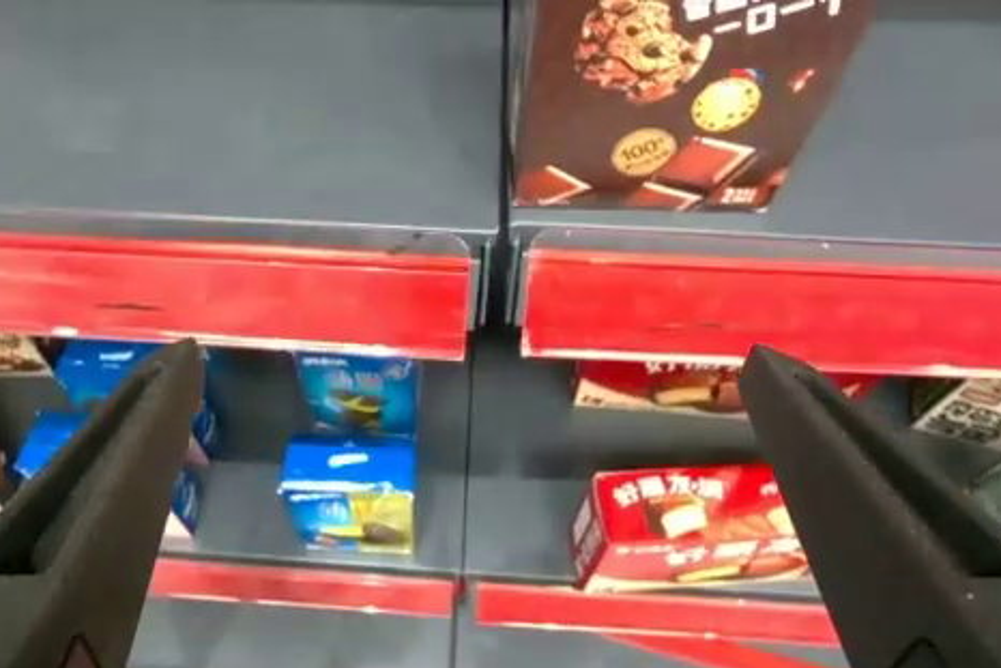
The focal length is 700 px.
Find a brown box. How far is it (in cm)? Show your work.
Pixel: (686, 97)
Opposite edges: (516, 106), (825, 106)
Size in pixels = 825 - 516 = 309 px
True size ≈ 8.9 cm
Depth = focal length · true size / size in pixels = 700 · 8.9 / 309 = 20.2 cm
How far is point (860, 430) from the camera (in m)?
0.099
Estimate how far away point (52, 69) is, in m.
0.298
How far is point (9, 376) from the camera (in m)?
0.676
